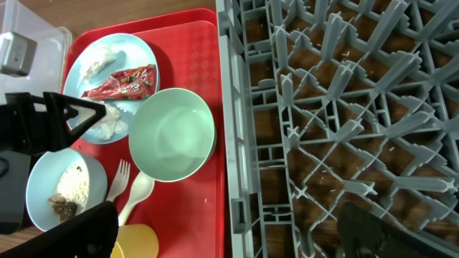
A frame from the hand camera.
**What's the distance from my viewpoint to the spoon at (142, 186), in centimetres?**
33.3 cm.

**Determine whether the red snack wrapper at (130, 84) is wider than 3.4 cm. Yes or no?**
Yes.

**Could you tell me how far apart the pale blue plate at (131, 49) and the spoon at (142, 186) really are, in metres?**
0.227 m.

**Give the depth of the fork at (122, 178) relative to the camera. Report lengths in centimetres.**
35.0 cm.

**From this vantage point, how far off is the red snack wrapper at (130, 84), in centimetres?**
36.6 cm.

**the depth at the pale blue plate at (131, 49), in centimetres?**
38.8 cm.

